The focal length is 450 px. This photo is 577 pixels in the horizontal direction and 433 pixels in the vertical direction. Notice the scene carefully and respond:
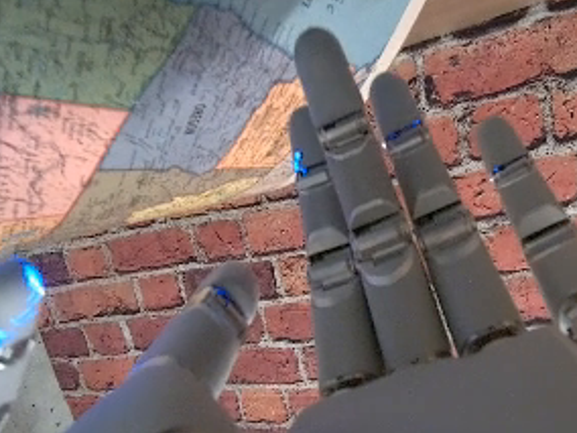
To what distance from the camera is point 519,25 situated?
0.49 meters

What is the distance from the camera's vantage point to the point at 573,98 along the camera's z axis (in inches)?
18.68

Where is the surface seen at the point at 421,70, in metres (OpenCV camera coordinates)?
(0.165, -0.163, 0.544)

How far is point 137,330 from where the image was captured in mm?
846

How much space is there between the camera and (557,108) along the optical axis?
48.3 cm

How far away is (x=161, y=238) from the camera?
0.78m

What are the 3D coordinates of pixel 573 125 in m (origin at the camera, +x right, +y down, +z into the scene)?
(0.325, -0.096, 0.479)

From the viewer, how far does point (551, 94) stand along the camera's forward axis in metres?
0.48

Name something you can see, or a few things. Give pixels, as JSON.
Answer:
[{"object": "map", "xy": [15, 9]}]

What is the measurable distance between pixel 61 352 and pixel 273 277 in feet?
1.69

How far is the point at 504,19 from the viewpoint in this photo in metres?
0.49

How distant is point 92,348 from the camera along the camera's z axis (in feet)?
2.98
